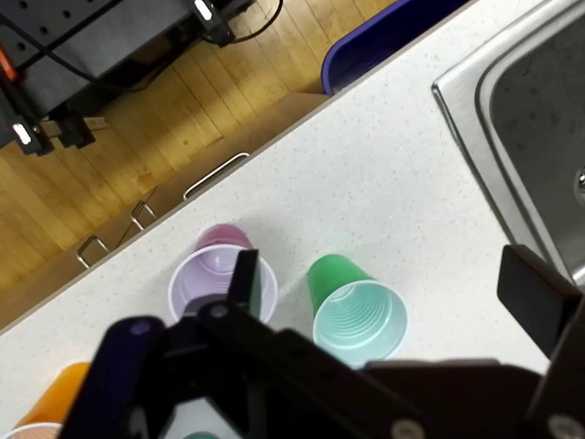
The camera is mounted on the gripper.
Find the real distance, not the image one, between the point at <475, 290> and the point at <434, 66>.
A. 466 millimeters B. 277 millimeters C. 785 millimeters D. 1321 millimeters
B
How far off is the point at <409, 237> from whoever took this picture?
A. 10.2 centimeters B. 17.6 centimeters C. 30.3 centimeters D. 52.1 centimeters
D
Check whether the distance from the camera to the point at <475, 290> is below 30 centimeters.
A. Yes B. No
B
